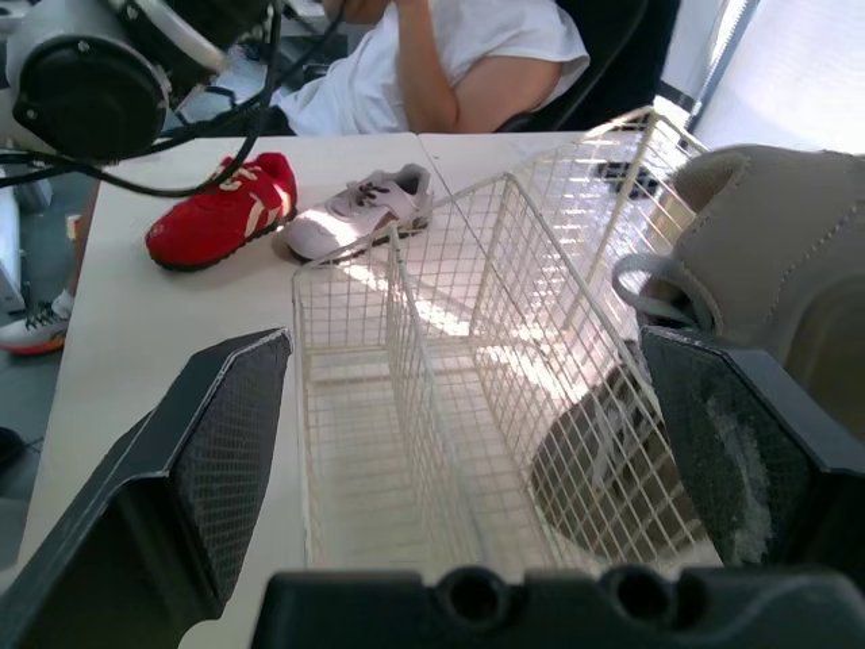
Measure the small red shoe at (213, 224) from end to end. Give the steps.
Real size ≈ 15.5 cm
Opposite edges: (154, 260), (293, 176)
Size in the image = sqrt((293 - 154)^2 + (260 - 176)^2) = 162 px
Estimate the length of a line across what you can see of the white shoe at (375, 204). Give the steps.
Real size ≈ 15.7 cm
Opposite edges: (283, 238), (431, 184)
Size in the image = sqrt((431 - 283)^2 + (238 - 184)^2) = 158 px
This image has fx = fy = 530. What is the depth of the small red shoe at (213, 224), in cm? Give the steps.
Distance = focal length * real size / size in the image = 530 * 15.5 / 162 = 50.7 cm
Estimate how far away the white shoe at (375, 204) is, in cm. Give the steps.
Distance = focal length * real size / size in the image = 530 * 15.7 / 158 = 52.7 cm
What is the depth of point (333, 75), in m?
0.996
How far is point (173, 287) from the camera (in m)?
0.470
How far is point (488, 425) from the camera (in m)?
0.407
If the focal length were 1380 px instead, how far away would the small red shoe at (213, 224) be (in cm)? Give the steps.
Distance = focal length * real size / size in the image = 1380 * 15.5 / 162 = 132.0 cm
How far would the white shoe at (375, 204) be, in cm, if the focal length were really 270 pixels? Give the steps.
Distance = focal length * real size / size in the image = 270 * 15.7 / 158 = 26.8 cm
